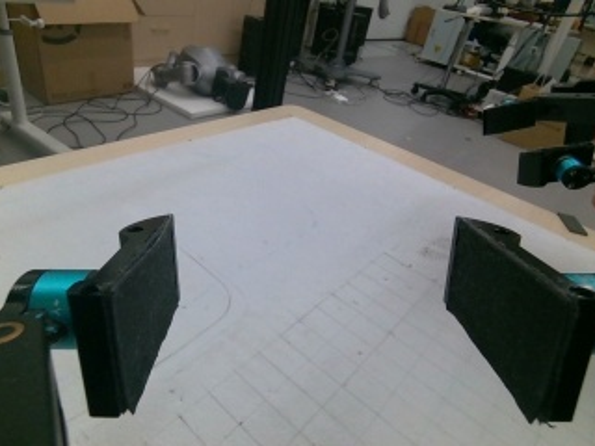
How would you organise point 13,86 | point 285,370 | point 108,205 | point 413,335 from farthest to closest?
point 13,86
point 108,205
point 413,335
point 285,370

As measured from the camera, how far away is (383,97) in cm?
329.7

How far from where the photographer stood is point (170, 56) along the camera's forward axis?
8.401 ft

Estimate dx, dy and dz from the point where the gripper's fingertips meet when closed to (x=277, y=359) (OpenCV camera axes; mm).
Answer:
(-15, 74, 127)

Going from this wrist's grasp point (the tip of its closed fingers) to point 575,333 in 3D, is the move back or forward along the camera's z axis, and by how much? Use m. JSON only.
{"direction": "back", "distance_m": 0.047}

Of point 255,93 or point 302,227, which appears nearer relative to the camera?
point 302,227

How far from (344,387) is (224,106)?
90.61 inches

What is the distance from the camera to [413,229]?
396 millimetres

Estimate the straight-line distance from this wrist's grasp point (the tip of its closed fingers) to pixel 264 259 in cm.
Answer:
20.5

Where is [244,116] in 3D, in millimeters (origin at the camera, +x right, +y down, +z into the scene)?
(-80, -160, 601)

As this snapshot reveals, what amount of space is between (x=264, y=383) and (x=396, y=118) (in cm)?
291.2

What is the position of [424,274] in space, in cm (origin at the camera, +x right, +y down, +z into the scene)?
(10.4, 4.2, 33.9)

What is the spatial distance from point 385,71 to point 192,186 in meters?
4.14

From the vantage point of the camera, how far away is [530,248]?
413 mm

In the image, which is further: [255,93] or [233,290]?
[255,93]

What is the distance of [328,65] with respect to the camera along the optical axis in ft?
11.37

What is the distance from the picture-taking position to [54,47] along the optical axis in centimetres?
193.3

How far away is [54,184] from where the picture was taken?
345 millimetres

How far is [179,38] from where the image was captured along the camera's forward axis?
9.290ft

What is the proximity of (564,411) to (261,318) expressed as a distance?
20.8 centimetres

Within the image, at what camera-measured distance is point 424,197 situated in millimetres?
456

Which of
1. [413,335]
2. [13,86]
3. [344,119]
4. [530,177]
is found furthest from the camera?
[344,119]

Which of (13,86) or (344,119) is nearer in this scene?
(13,86)

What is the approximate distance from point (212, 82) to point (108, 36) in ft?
2.00

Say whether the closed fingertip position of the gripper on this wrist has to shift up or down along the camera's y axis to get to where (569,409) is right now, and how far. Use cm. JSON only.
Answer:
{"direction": "down", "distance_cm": 2.4}

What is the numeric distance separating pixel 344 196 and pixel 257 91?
1.12 m

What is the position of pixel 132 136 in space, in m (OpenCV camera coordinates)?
(-0.797, -0.419, 1.903)
